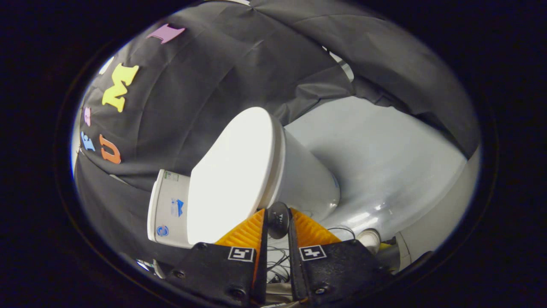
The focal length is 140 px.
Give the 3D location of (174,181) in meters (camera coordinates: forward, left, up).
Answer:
(0.482, 0.461, -0.131)

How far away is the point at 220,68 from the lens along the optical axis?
563 mm

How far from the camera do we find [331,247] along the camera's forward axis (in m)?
0.06

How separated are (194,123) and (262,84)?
0.52 m

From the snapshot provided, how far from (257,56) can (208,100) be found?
1.349ft

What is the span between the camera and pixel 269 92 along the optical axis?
770 millimetres

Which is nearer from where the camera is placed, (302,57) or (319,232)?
(319,232)

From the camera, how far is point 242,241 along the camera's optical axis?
0.08 m

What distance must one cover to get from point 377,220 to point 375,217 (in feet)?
0.04

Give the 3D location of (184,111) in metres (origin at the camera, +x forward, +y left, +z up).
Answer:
(0.675, 0.584, 0.316)

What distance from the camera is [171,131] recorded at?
72.5 centimetres

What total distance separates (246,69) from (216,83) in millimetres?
195

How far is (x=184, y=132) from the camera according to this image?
781 mm

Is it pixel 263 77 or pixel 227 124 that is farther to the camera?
pixel 227 124

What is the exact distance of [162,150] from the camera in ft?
2.59

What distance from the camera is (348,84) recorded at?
24.01 inches

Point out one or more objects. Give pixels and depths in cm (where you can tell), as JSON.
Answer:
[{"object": "tank", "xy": [168, 209], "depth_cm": 35.6}, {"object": "small dark knob", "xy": [278, 220]}, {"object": "bowl", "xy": [307, 179]}, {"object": "toilet lid", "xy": [233, 171]}]

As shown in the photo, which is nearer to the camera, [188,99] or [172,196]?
[172,196]
